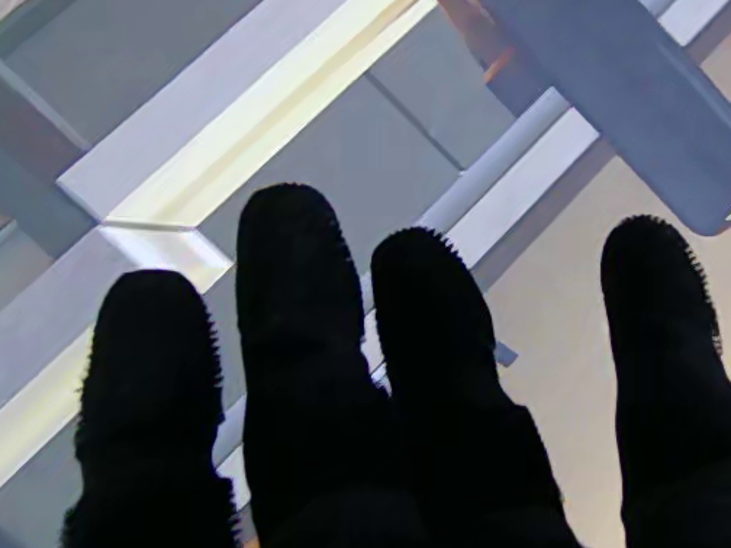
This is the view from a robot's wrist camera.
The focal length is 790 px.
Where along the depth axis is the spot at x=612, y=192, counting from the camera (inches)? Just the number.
19

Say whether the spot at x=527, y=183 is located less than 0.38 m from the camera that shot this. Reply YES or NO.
NO

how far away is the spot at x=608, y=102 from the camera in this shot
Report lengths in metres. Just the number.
0.49

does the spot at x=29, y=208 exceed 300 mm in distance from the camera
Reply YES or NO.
YES

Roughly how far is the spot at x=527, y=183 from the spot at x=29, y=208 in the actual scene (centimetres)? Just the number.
28

